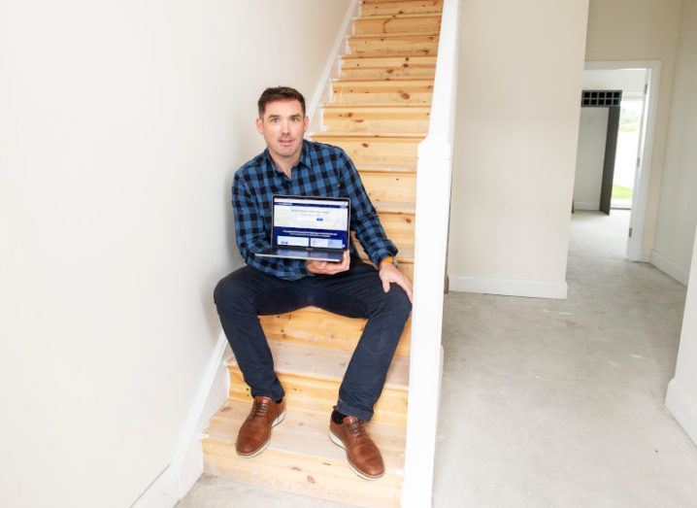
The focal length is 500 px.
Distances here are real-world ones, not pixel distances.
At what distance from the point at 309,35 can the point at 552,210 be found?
194 centimetres

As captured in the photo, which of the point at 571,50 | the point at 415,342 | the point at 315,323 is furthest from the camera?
the point at 571,50

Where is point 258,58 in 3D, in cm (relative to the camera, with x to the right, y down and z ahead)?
(-36, -79, 201)

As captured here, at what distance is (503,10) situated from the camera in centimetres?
317

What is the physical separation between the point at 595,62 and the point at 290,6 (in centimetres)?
283

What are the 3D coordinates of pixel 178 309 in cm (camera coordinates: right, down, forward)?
(-51, 16, 148)

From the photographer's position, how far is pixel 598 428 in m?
1.90

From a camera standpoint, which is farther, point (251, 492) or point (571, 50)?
point (571, 50)

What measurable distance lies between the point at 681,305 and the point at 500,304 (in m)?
1.17

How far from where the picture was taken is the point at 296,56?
8.05 ft

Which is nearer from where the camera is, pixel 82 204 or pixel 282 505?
pixel 82 204

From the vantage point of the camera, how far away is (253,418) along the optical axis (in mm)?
1561

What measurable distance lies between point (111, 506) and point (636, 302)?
3.25 metres

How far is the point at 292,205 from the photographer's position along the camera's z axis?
1.54 metres

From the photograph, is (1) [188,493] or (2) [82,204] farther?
(1) [188,493]

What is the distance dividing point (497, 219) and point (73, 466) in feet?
9.71

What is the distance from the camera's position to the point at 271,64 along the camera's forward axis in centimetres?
215

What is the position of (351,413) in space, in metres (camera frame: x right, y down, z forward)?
(0.01, 0.48, 1.50)

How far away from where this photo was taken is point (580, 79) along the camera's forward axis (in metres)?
3.14

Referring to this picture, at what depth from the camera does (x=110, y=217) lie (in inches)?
46.1

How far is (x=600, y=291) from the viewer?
3.53 metres

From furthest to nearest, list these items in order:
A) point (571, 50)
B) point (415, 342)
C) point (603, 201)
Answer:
point (603, 201) > point (571, 50) > point (415, 342)

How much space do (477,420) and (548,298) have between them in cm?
172
